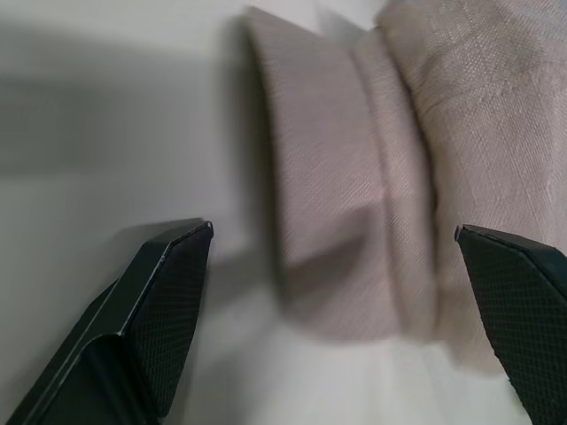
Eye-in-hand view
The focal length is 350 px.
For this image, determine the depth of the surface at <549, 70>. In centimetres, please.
10.8 cm
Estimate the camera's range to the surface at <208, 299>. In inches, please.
3.9 in
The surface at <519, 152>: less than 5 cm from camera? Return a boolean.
false
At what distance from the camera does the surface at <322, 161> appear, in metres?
0.112 m
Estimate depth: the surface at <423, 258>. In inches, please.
5.0 in
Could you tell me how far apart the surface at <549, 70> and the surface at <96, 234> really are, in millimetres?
139 mm
